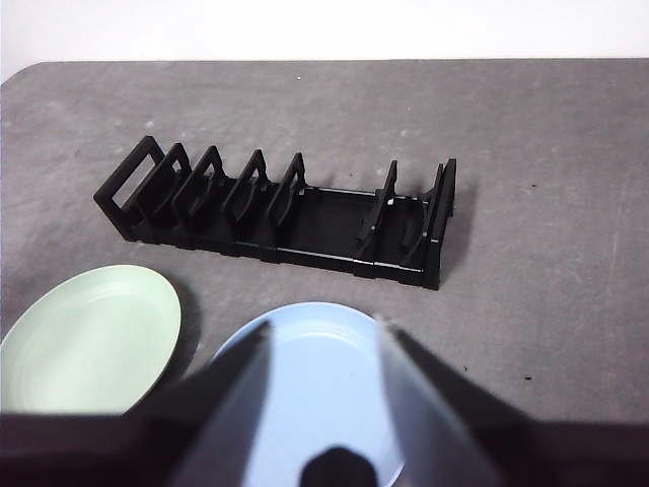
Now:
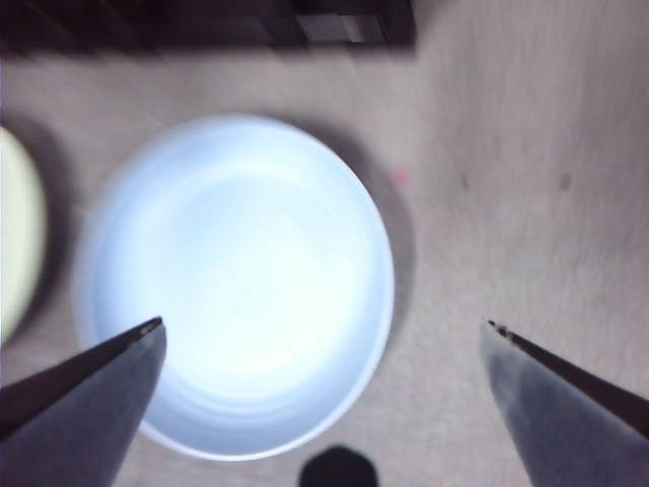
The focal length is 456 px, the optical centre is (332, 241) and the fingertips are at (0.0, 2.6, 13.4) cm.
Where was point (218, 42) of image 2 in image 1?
[322, 264]
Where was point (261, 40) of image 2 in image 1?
[349, 268]
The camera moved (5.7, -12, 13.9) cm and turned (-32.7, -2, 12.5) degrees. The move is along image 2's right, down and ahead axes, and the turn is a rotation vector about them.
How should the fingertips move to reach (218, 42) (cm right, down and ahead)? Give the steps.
Match in image 1: (322, 264)
Lens distortion: small
Without the rotation = (322, 264) rotated by (32.7, 2, -12.5) degrees = (312, -18)
Shift in x = 312 − 218 = 94 px
Pixels from centre = 312 − 332 = -20 px
Depth = (focal length × move right − pixels from centre × move ahead) / shift = (456 × 5.7 − (-20) × 13.9) / 94 = (2599.2 − (-278)) / 94 = 2877.2 / 94 = 30.6 cm
Right of the camera = (x − centre x) × depth / focal length = (218 − 332) × 30.6 / 456 = -7.7 cm
Down from the camera = (y − centre y) × depth / focal length = (42 − 241) × 30.6 / 456 = -13.4 cm
Offset = (right, down, depth) − fingertips = (-7.7, -13.4, 30.6) − (0.0, 2.6, 13.4) = (-7.7, -16.0, 17.2) cm
Would the fingertips close on that exact spot? no
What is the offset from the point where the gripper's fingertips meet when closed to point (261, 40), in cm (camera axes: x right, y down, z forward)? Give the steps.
Match in image 1: (349, 268)
Lens distortion: small
Without the rotation = (349, 268) rotated by (32.7, 2, -12.5) degrees = (343, -20)
Shift in x = 343 − 261 = 82 px
Pixels from centre = 343 − 332 = 11 px
Depth = (focal length × move right − pixels from centre × move ahead) / shift = (456 × 5.7 − 11 × 13.9) / 82 = (2599.2 − 152.9) / 82 = 2446.3 / 82 = 29.8 cm
Right of the camera = (x − centre x) × depth / focal length = (261 − 332) × 29.8 / 456 = -4.6 cm
Down from the camera = (y − centre y) × depth / focal length = (40 − 241) × 29.8 / 456 = -13.1 cm
Offset = (right, down, depth) − fingertips = (-4.6, -13.1, 29.8) − (0.0, 2.6, 13.4) = (-4.6, -15.7, 16.4) cm
Would the fingertips close on that exact spot? no
